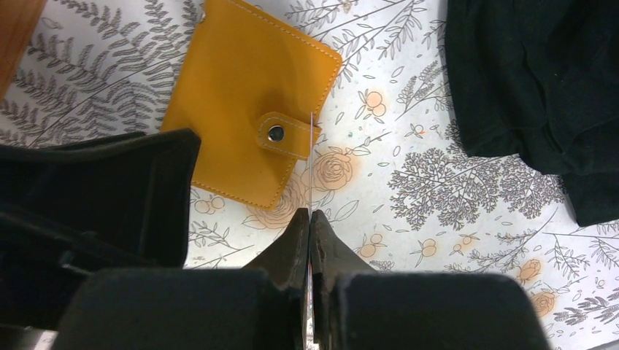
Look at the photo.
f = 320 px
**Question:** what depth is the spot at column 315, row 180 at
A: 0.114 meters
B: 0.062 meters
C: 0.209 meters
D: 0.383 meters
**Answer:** C

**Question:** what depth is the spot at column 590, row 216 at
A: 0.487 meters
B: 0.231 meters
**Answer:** B

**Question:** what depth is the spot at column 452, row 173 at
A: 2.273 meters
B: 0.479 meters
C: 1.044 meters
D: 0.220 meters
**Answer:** D

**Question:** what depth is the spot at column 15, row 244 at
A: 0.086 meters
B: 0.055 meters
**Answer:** A

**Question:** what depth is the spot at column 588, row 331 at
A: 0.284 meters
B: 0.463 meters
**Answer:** A

